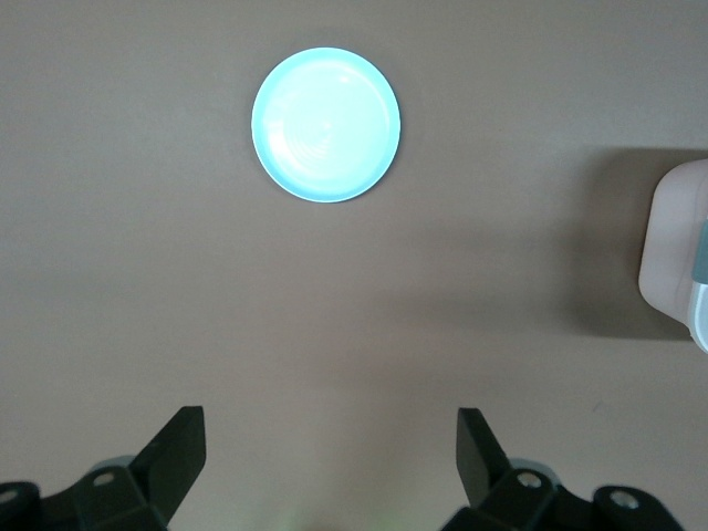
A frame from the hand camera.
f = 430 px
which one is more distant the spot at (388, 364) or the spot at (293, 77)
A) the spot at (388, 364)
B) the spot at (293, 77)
A
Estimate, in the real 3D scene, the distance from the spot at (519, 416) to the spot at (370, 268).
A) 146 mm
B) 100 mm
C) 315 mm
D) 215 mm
C
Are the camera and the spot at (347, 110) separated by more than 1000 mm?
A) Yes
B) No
B
